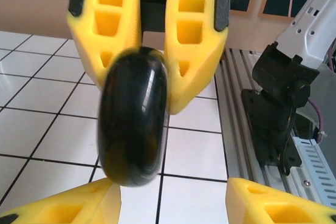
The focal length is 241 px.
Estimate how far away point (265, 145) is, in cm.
41.2
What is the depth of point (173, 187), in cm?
34.2
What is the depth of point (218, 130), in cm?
44.1
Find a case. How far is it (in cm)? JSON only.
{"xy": [133, 119], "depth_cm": 6.6}
